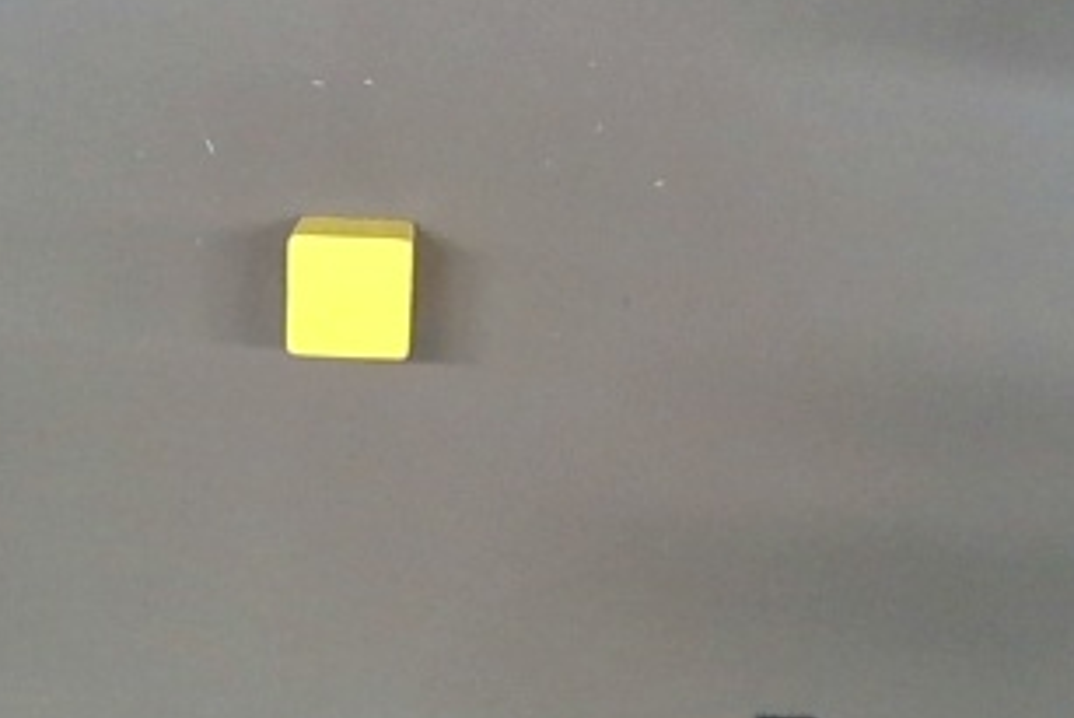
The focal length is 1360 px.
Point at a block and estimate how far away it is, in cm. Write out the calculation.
Pixel: (348, 288)
Edges: (355, 218), (355, 359)
Size in pixels = 359 - 218 = 141 px
Physical size ≈ 5.7 cm
Depth = focal length × physical size / size in pixels = 1360 × 5.7 / 141 = 55.0 cm
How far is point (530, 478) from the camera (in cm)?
60.8
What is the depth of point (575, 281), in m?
0.590
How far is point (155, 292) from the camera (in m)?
0.596
